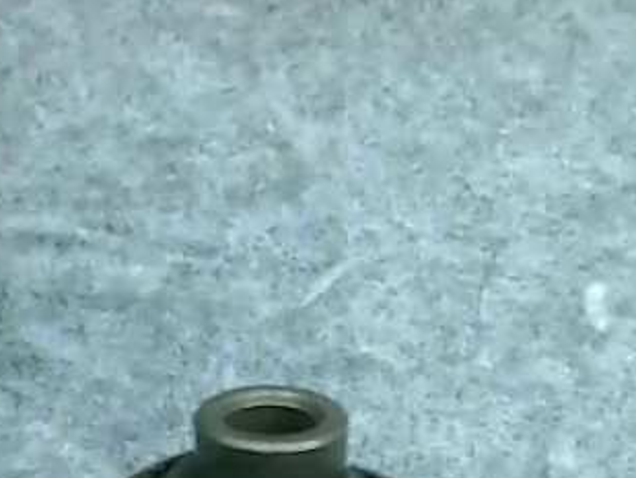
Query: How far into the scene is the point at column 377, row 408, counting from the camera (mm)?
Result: approx. 177 mm
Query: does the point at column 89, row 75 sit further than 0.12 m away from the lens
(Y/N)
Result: Y
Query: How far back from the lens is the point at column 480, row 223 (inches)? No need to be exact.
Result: approx. 7 in
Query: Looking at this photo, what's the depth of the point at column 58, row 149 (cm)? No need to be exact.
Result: approx. 19 cm
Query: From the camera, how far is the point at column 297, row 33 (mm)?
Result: approx. 194 mm
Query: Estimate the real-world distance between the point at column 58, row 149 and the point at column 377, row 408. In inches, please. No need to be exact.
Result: approx. 3 in
